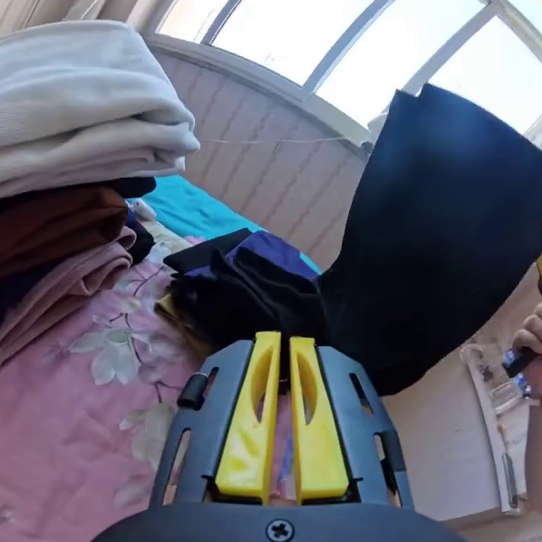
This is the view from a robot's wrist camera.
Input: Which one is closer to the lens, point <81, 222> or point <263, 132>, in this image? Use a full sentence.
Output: Of point <81, 222> and point <263, 132>, the shallower in depth is point <81, 222>.
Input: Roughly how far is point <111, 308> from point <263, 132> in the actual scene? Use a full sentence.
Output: In the real scene, point <111, 308> and point <263, 132> are separated by 1.234 meters, point to point.
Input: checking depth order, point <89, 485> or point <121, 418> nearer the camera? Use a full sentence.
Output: Looking at point <89, 485> and point <121, 418>, what sits nearer the lens is point <89, 485>.
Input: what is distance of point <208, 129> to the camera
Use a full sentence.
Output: The range from the camera to point <208, 129> is 1.347 meters.
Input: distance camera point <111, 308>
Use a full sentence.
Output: The image puts point <111, 308> at a depth of 0.361 meters.
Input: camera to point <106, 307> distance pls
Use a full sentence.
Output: The z-distance from the camera to point <106, 307> is 0.358 meters.
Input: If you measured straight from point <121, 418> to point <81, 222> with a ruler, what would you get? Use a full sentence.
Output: The real-world distance between point <121, 418> and point <81, 222> is approximately 0.248 meters.
